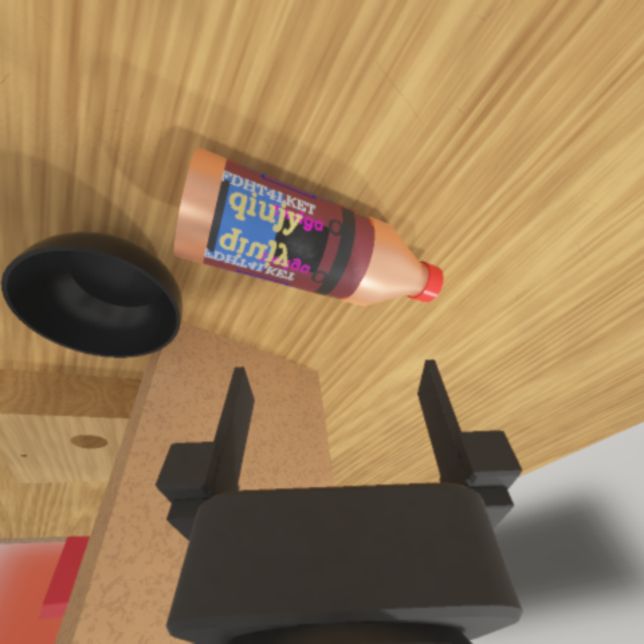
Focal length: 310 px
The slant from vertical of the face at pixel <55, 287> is 36°.
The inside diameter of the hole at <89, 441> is 3 cm.
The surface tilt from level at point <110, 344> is 84°.
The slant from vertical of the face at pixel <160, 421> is 0°.
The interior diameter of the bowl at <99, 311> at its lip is 9 cm.
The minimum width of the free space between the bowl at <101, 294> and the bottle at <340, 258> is 2 cm.
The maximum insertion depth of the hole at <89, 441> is 1 cm.
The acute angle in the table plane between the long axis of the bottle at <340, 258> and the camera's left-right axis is 24°.
